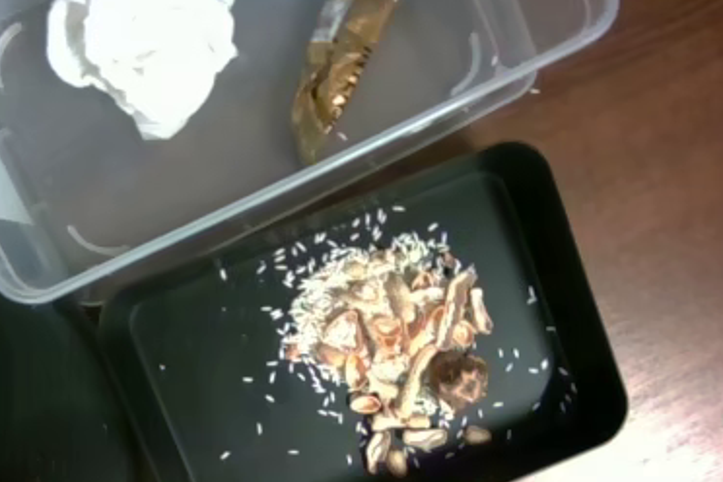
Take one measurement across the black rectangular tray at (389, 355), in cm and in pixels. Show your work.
Real size ≈ 27.4 cm
Edge pixels: (148, 453), (584, 277)
Size in pixels = √((584 - 148)² + (453 - 277)²) = 470 px
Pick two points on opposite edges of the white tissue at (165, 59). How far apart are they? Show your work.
Real size ≈ 9.6 cm
Edge pixels: (49, 59), (230, 59)
Size in pixels = 230 - 49 = 181 px
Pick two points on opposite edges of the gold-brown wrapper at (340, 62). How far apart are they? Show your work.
Real size ≈ 3.4 cm
Edge pixels: (308, 47), (360, 72)
Size in pixels = √((360 - 308)² + (72 - 47)²) = 58 px
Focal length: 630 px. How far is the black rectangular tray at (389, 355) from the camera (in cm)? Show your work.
Depth = focal length × real size / size in pixels = 630 × 27.4 / 470 = 36.7 cm
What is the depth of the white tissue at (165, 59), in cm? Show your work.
Depth = focal length × real size / size in pixels = 630 × 9.6 / 181 = 33.4 cm
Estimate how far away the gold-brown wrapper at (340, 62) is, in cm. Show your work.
Depth = focal length × real size / size in pixels = 630 × 3.4 / 58 = 36.9 cm
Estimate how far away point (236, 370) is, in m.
0.392
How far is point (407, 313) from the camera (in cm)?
38.5
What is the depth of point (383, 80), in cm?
38.6
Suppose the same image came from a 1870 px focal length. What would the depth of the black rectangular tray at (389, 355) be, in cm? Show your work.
Depth = focal length × real size / size in pixels = 1870 × 27.4 / 470 = 109.0 cm
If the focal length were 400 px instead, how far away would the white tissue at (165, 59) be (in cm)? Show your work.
Depth = focal length × real size / size in pixels = 400 × 9.6 / 181 = 21.2 cm
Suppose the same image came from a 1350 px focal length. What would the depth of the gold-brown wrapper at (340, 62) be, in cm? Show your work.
Depth = focal length × real size / size in pixels = 1350 × 3.4 / 58 = 79.1 cm
